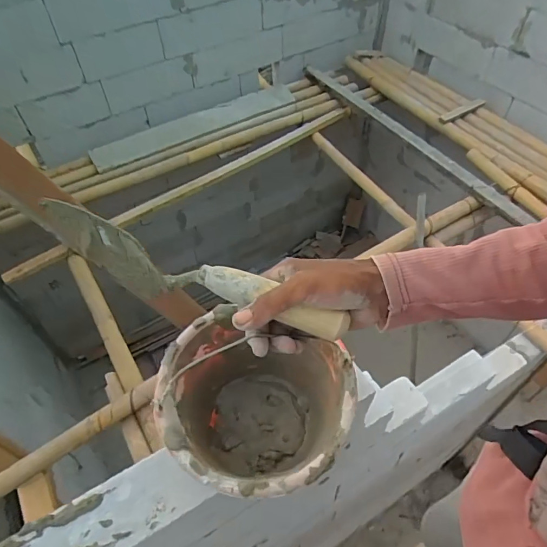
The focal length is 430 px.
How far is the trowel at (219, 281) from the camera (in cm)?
39.2
